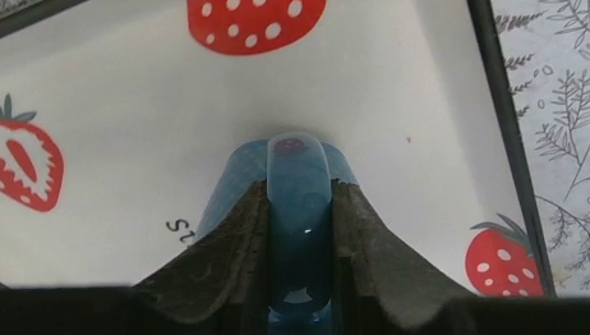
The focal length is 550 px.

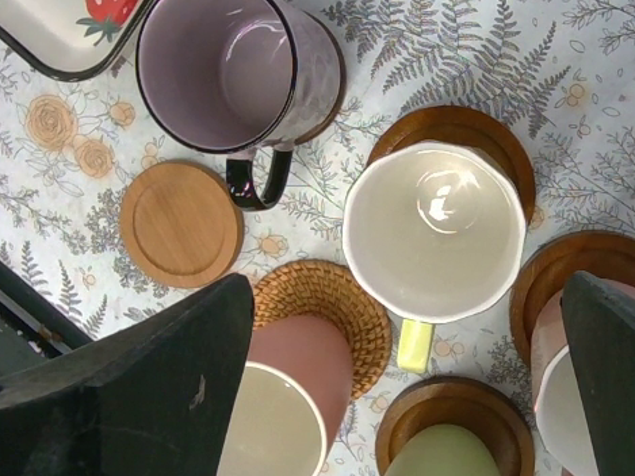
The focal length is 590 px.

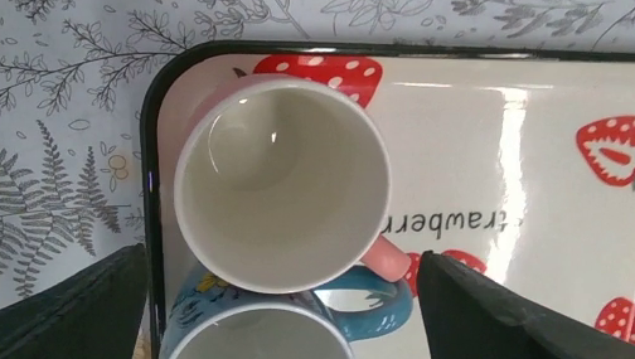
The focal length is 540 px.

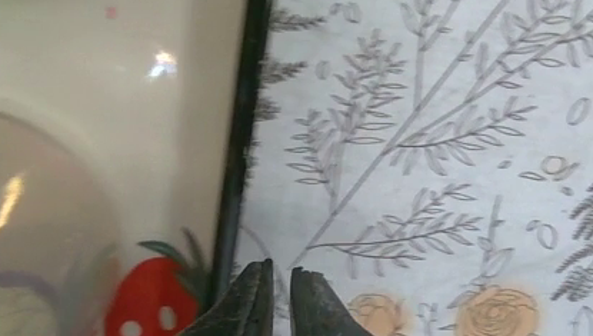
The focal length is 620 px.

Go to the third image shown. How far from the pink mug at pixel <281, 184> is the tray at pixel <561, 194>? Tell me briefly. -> My estimate is 7.4 in.
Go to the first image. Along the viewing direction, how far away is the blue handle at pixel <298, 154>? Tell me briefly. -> It's roughly 5.4 in from the lens.
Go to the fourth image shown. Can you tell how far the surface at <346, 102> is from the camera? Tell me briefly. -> Depth: 6.8 in.
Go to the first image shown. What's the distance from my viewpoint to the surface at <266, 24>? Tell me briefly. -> I'd say 7.7 in.
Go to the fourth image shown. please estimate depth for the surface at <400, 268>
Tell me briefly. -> Its depth is about 7.7 in.
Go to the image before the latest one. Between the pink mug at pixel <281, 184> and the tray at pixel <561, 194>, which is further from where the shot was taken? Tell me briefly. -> I'd go with the tray.
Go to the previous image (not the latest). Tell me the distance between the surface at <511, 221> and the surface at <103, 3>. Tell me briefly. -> About 10.6 in.
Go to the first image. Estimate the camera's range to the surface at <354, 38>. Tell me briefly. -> The camera is 7.8 in from the surface at <354, 38>.
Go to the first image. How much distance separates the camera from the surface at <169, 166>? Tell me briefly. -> Looks like 9.7 in.
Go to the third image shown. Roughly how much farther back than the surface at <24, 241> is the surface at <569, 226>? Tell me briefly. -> Looks like 3.1 in.
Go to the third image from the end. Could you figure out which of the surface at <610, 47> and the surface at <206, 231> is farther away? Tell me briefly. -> The surface at <206, 231> sits farther back.
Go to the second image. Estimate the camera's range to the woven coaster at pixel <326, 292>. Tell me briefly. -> Its depth is about 15.9 in.
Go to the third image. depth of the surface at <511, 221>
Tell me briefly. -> The depth is 13.8 in.
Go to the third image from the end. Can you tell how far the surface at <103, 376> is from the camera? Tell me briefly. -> It's 3.5 in away.
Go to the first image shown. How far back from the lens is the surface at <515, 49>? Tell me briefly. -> It's roughly 7.9 in from the lens.
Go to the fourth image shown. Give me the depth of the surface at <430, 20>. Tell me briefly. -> 6.5 in, roughly.
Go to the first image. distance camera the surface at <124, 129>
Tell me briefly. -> About 9.1 in from the camera.
